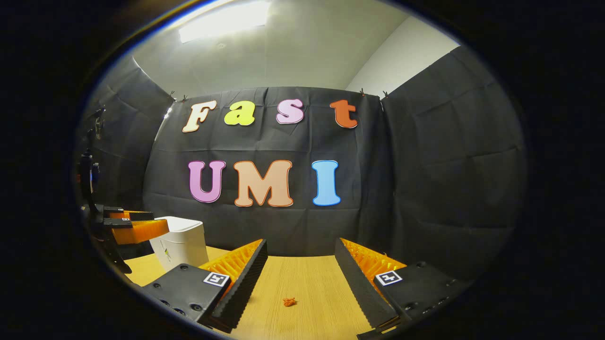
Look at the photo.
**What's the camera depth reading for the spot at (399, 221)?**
32.9 inches

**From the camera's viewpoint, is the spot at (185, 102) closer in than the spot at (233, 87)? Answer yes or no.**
Yes

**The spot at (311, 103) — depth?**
40.5 inches

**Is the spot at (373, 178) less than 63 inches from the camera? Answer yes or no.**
Yes

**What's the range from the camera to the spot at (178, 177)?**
33.0 inches

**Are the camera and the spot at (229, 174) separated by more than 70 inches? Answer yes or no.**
No

